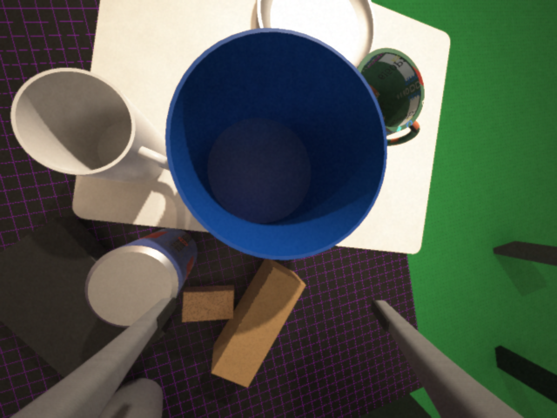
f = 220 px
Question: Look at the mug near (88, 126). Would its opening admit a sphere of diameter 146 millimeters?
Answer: no

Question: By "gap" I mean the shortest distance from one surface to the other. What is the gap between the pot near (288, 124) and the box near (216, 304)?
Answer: approximately 87 millimeters

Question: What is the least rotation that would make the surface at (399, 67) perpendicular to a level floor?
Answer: approximately 0 degrees

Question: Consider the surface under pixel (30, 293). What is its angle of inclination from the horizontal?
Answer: approximately 0 degrees

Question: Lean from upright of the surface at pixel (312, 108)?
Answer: approximately 5 degrees

